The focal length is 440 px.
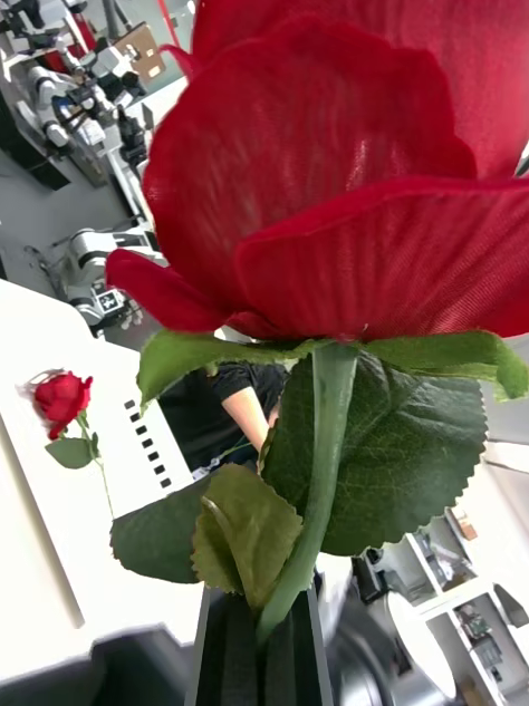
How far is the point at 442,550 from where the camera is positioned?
16.835 ft

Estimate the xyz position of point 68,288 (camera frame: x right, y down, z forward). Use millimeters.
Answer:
(-973, -322, 2161)

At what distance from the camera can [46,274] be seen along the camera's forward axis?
2.335 meters

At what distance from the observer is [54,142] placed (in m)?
3.569

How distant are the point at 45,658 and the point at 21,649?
1.27 inches

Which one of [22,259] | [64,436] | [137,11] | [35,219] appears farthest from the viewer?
[137,11]

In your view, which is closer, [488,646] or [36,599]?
[36,599]

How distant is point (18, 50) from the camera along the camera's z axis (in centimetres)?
420.1

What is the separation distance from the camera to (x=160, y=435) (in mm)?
758

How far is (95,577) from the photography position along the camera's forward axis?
551mm

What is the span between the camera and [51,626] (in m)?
0.454

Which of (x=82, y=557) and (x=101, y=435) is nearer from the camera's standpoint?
(x=82, y=557)

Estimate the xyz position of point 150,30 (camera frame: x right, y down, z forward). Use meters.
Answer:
(-1.465, -4.140, 5.534)

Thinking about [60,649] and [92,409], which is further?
[92,409]

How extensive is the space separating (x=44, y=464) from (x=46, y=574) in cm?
13.9

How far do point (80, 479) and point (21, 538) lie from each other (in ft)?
0.503

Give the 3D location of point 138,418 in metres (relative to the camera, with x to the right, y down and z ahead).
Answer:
(-0.219, 0.115, 0.761)

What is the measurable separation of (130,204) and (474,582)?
655.3 centimetres

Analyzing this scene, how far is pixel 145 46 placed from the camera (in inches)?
218.87

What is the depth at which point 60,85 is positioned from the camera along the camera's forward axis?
3.473m

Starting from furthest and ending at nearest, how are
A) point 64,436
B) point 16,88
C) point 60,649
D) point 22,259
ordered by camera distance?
point 16,88
point 22,259
point 64,436
point 60,649

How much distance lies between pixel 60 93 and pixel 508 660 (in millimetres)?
6800

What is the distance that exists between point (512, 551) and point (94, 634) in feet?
19.119
